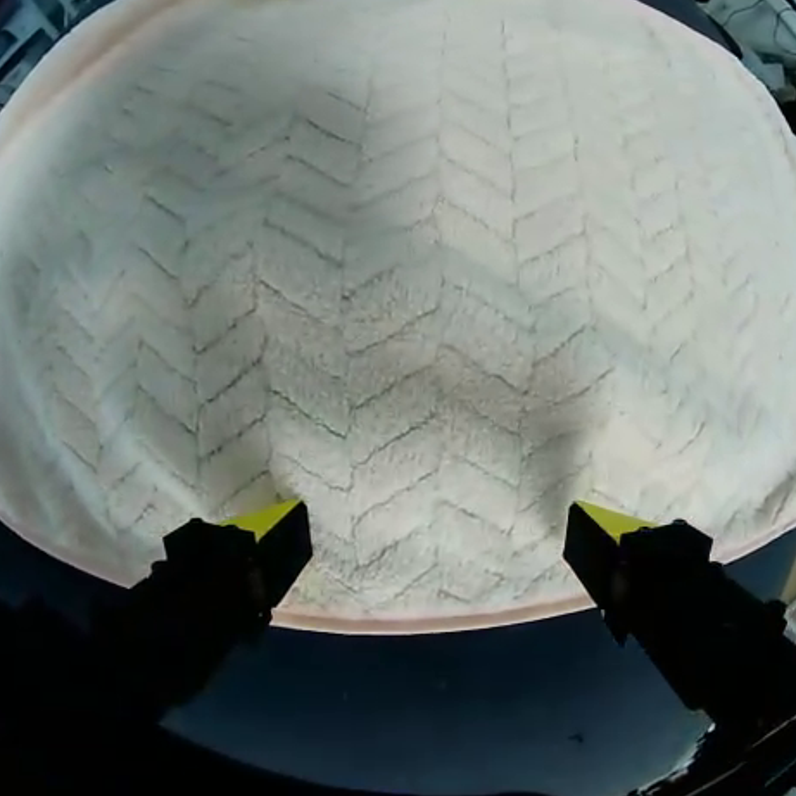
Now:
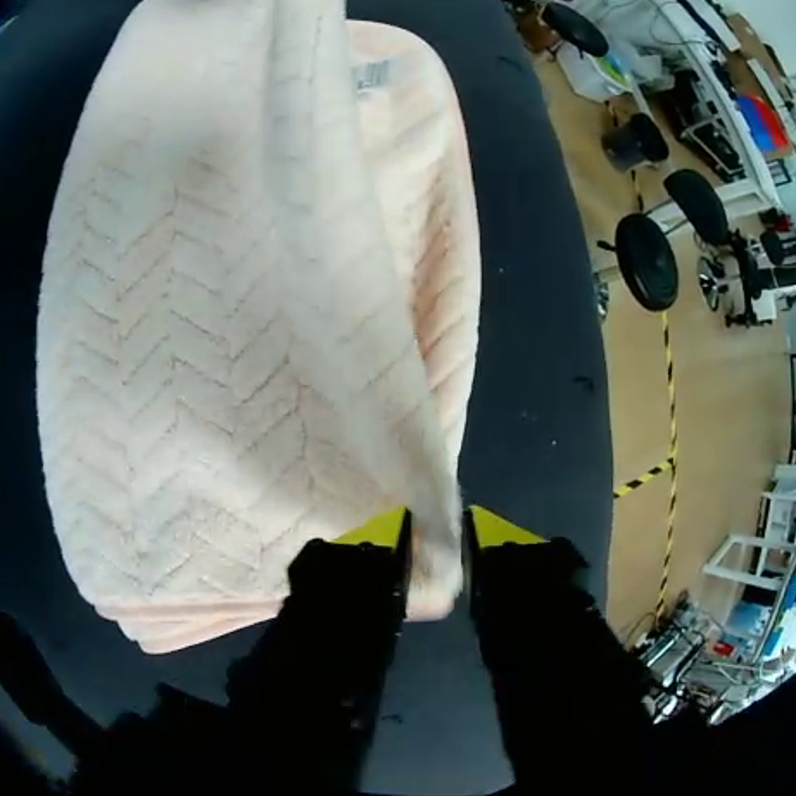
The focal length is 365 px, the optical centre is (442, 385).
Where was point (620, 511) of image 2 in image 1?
hidden
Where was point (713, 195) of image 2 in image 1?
out of view
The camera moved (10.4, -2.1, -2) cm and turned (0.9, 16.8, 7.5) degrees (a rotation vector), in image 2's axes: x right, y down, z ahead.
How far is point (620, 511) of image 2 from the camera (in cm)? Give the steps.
Match in image 1: hidden, so can't triangulate
Depth ≈ 133.2 cm
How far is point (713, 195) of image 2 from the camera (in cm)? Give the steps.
Match in image 1: out of view, so can't triangulate
Depth ≈ 72.5 cm
